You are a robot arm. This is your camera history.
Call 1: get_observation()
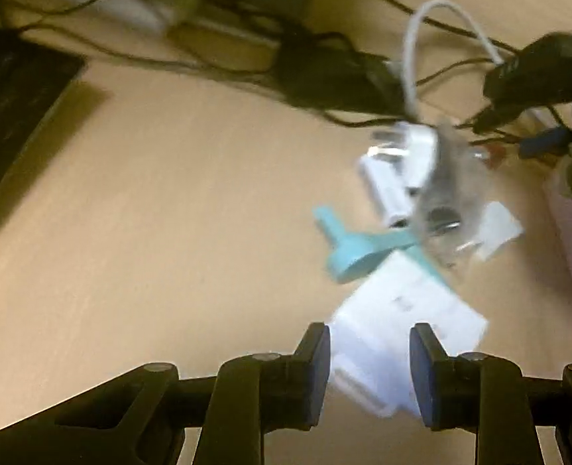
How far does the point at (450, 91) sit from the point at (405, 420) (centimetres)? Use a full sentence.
The Euclidean distance from the point at (405, 420) to the point at (450, 91) measures 33.9 cm.
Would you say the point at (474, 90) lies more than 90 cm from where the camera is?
Nope
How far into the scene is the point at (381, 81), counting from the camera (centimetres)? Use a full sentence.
Relative to the camera, the point at (381, 81) sits at a depth of 38.4 cm.
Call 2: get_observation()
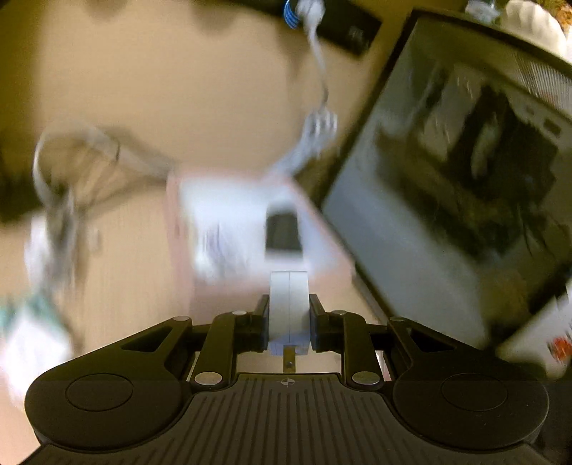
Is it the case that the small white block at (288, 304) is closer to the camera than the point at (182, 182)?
Yep
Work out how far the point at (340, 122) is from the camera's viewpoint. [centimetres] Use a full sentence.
Measured from the camera, the point at (340, 122) is 45.3 cm away.
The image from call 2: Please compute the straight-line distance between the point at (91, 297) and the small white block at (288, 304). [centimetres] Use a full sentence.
The segment joining the point at (91, 297) and the small white block at (288, 304) has a length of 23.0 cm.
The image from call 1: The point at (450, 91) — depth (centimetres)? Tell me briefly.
The point at (450, 91) is at a depth of 45.4 cm.
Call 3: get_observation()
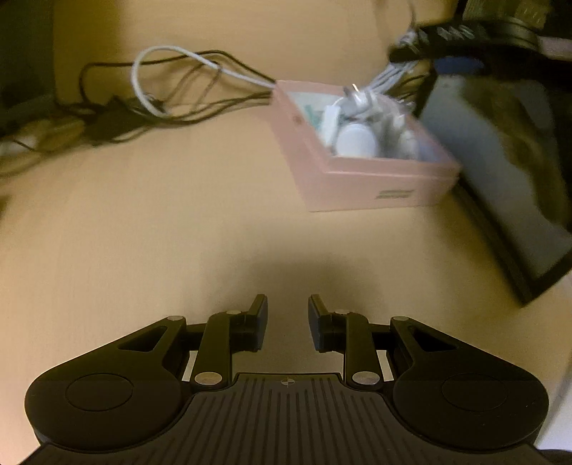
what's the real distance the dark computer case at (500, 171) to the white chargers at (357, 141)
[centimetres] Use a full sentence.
Taking depth into account, the dark computer case at (500, 171) and the white chargers at (357, 141) are 20.8 cm apart.
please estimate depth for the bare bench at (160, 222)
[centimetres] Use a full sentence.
In this image, the depth of the bare bench at (160, 222) is roughly 22.8 cm.
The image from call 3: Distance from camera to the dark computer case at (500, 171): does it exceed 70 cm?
Nope
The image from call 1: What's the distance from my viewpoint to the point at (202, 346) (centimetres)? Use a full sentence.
From where the picture was taken, the point at (202, 346) is about 22.6 cm away.
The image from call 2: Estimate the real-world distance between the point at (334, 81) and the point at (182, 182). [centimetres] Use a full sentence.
From the point at (334, 81) to the point at (182, 182) it is 29.8 cm.
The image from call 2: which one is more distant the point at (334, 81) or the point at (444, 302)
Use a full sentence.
Checking the point at (334, 81) against the point at (444, 302), the farther from the camera turns out to be the point at (334, 81).
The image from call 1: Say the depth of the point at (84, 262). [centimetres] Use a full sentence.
The distance between the lens and the point at (84, 262) is 23.4 cm.
